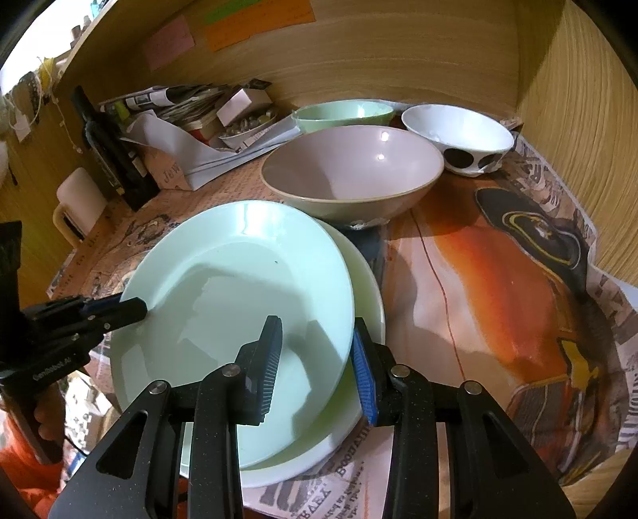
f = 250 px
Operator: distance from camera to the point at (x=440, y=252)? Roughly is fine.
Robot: Roughly 0.17 m from the viewpoint.
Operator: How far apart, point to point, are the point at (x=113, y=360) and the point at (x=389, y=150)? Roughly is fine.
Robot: My estimate is 0.31 m.
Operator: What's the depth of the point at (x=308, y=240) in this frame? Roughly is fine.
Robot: That's 0.15 m.
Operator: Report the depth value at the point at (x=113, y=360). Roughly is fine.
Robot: Its depth is about 0.13 m.
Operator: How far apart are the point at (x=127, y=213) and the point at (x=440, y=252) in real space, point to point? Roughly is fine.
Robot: They're about 0.52 m apart.
